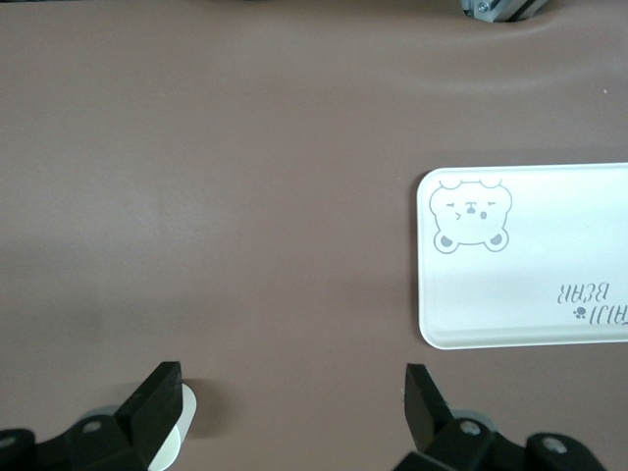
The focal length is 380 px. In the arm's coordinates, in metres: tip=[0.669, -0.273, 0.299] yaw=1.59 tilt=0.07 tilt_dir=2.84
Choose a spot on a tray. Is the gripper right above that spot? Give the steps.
Tray: at (522, 250)
Where the gripper would land: (304, 284)
Error right in the picture: about 0.273 m
Error up in the picture: about 0.036 m
Picture right, in the arm's axes = (cos(yaw), sin(yaw)) = (cos(1.59), sin(1.59)) = (-0.019, 1.000)
Picture up, in the arm's axes = (-sin(yaw), cos(yaw)) = (-1.000, -0.019)
Move = error right * picture right + error up * picture up = 0.273 * (-0.019, 1.000) + 0.036 * (-1.000, -0.019) = (-0.041, 0.272) m
New position = tip + move = (0.669, -0.273) + (-0.041, 0.272) = (0.628, -0.001) m
Length of the move = sqrt((-0.041)^2 + 0.272^2) = 0.275 m
Lined up (within 0.02 m)? 0.275 >= 0.02, so no
